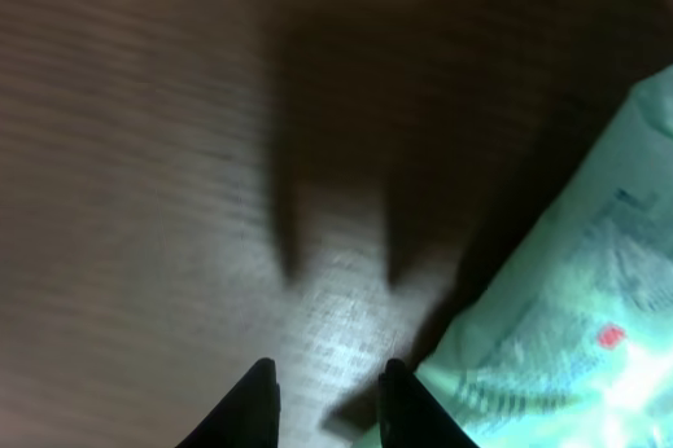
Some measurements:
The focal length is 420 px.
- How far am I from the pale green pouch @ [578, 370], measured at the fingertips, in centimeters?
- 6.1 cm
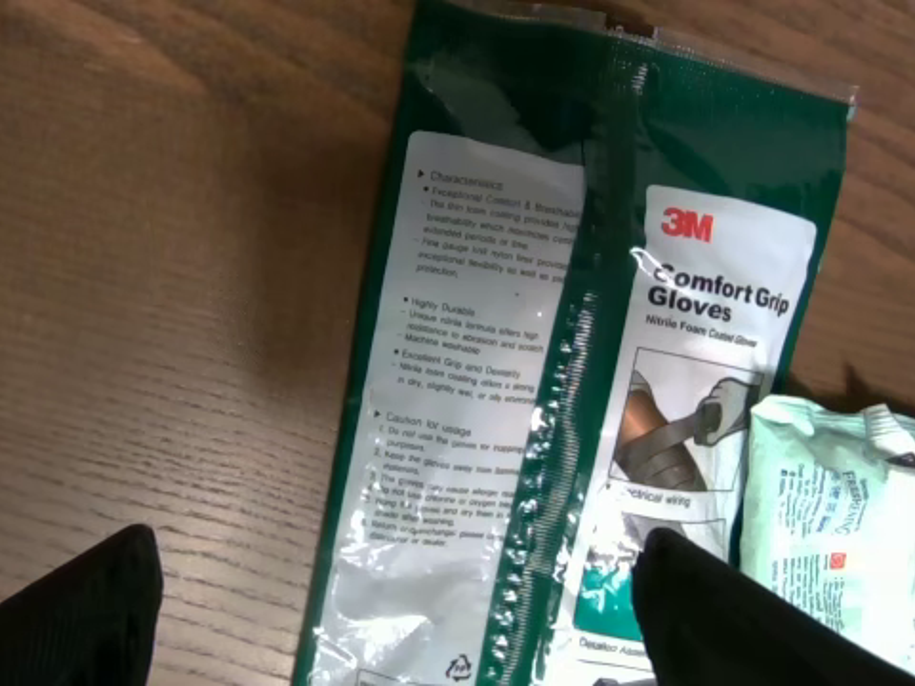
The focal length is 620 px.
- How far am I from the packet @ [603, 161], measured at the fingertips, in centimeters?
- 13.3 cm
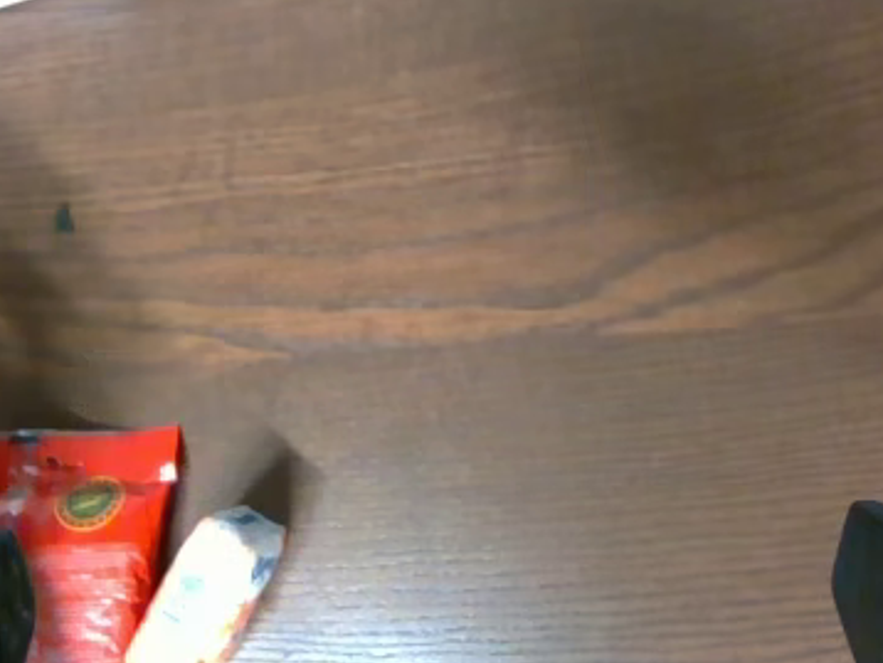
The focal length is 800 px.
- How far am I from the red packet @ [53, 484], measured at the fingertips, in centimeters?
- 30.5 cm
